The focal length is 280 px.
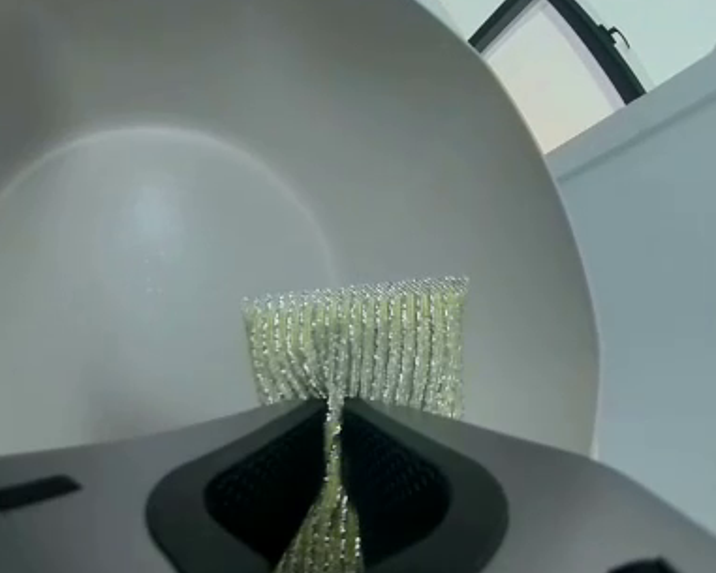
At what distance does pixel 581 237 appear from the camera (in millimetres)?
928

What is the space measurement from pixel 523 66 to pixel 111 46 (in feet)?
6.039

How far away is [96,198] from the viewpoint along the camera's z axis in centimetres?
9.8

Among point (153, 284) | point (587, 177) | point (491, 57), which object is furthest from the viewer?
point (491, 57)

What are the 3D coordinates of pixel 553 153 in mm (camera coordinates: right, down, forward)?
(789, -515, 941)

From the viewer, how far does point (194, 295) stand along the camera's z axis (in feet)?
0.375

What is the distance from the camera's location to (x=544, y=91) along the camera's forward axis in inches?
44.27

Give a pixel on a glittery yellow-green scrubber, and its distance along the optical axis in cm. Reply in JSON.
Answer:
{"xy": [354, 354], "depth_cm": 11.9}

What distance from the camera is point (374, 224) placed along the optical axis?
14.5 cm

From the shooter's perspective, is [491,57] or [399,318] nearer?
[399,318]

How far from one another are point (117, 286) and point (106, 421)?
58 millimetres

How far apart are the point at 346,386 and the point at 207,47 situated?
17.6 cm

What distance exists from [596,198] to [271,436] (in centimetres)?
123.8

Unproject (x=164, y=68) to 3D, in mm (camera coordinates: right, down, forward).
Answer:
(-97, -109, 100)

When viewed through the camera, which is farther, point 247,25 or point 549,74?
point 549,74

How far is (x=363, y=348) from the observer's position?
0.120 m

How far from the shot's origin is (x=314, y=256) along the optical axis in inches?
5.58

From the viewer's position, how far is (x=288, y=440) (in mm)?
85
